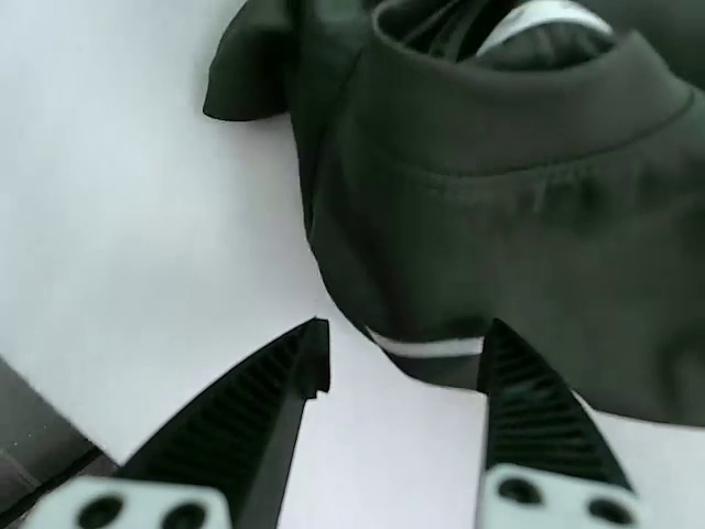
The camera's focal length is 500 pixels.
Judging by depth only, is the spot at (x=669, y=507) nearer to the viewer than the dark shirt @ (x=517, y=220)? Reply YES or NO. NO.
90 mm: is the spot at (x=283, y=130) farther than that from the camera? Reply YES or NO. YES.
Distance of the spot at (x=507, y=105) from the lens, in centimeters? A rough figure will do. 10 cm.
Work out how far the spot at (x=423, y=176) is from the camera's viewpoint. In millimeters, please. 107 mm.
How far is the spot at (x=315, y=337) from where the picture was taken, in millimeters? 126 mm.
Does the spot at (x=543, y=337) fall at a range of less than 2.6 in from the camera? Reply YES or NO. NO.
